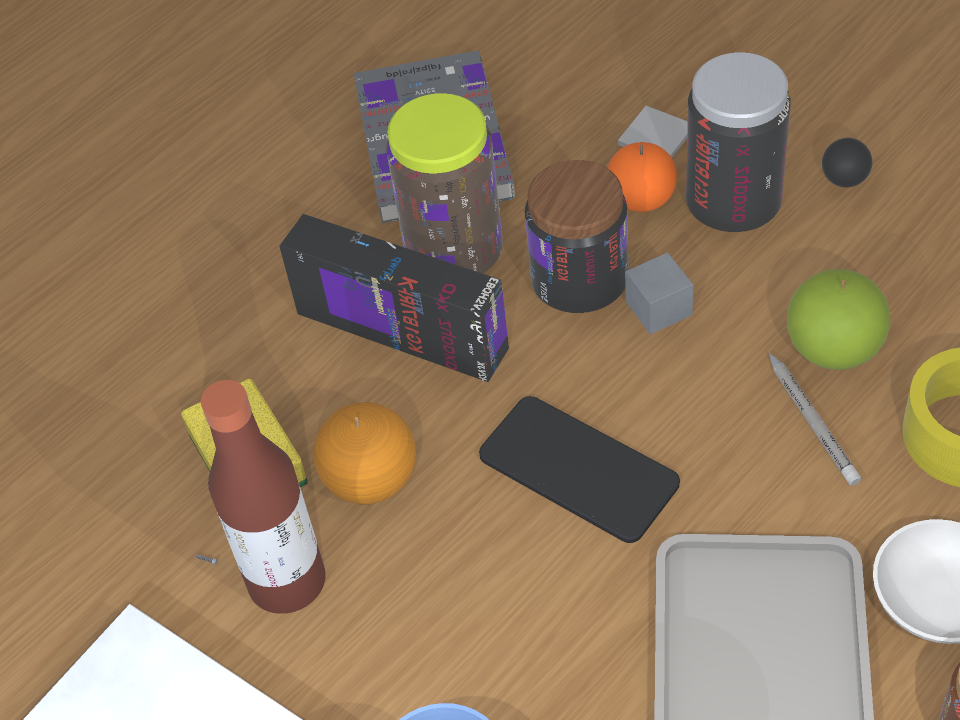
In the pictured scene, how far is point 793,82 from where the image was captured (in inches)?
60.33

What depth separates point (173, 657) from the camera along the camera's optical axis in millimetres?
1191

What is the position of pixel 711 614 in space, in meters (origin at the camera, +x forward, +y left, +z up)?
(1.203, -0.168, -0.184)

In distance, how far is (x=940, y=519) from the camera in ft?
3.964

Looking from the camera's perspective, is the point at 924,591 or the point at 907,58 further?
the point at 907,58

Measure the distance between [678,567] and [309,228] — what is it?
40.4cm

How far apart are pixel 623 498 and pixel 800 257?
0.288m

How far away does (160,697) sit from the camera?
3.846 ft

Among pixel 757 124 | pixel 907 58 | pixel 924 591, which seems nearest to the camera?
pixel 924 591

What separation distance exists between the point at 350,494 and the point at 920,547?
42.2 cm

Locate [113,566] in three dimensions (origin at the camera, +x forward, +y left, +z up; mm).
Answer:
(1274, 281, -158)

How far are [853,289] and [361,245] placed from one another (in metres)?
0.389

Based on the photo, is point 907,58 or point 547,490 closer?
point 547,490

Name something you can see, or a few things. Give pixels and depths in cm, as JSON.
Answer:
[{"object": "ball", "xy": [847, 162], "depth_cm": 141.6}]

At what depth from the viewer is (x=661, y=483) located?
1.269 meters

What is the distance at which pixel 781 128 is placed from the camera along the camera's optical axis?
1.342 meters

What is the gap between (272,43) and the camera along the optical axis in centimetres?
162.5

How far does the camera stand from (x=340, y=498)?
49.92 inches
